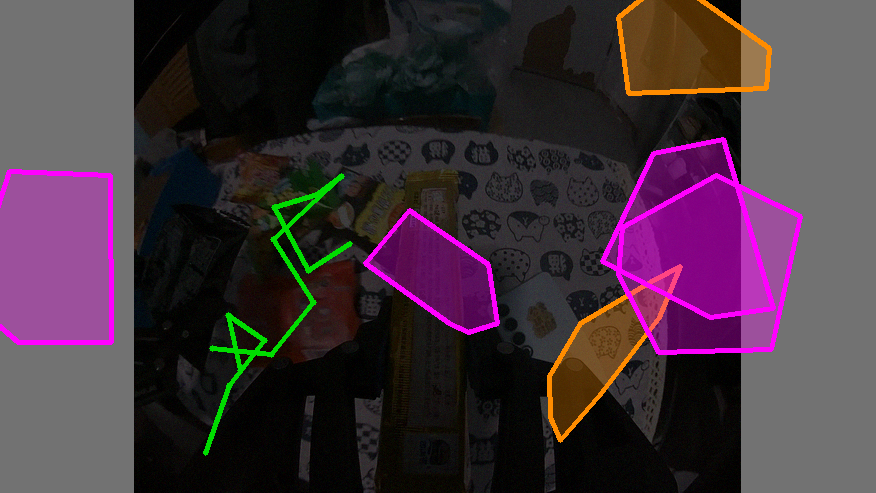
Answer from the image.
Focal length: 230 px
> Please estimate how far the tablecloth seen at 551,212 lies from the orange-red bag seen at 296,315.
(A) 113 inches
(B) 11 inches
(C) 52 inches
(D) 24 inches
B
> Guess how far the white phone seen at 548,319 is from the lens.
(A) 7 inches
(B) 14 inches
A
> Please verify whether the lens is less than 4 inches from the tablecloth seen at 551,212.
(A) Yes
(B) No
B
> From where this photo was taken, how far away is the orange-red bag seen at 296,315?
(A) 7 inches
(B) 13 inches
A
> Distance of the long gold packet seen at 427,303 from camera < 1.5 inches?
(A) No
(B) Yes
A
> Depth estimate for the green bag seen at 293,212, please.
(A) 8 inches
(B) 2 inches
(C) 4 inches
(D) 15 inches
A
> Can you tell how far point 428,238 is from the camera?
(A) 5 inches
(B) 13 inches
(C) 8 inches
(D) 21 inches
A
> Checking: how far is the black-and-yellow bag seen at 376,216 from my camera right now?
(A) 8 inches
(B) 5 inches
A
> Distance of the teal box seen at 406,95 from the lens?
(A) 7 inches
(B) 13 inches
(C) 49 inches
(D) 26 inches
B
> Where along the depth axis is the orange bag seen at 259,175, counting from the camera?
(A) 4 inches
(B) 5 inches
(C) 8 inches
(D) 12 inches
C
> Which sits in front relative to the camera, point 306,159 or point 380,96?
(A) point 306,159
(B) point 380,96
A
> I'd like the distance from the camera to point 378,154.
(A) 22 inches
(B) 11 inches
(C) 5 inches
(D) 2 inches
B
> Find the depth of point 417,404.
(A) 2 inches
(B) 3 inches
B
